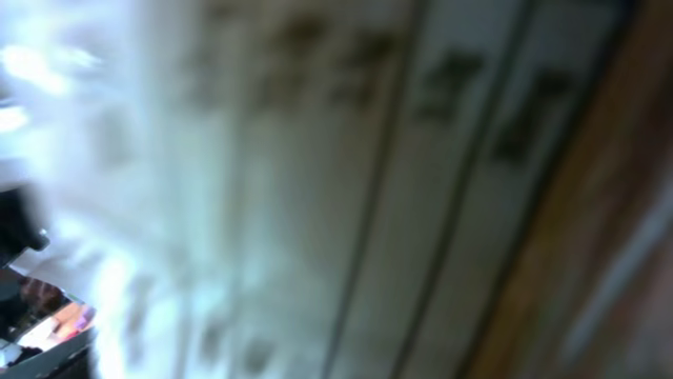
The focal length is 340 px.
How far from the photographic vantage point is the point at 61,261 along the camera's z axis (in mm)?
312
